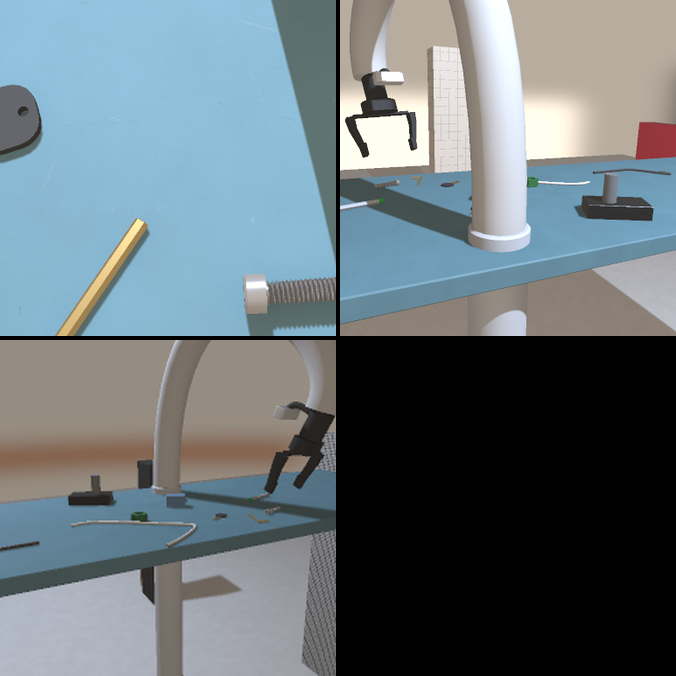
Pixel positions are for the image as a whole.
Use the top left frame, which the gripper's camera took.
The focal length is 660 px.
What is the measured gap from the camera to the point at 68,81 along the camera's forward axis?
249 millimetres

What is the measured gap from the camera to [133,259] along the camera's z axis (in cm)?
22.3

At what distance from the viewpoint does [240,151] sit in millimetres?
233

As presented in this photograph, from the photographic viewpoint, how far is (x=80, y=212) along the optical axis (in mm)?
231

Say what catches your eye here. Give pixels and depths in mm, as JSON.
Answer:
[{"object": "bolt", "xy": [322, 289], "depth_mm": 204}, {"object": "hex key", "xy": [71, 327], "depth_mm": 213}]

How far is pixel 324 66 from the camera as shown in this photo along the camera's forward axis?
0.792 feet

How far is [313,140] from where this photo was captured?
0.760 feet
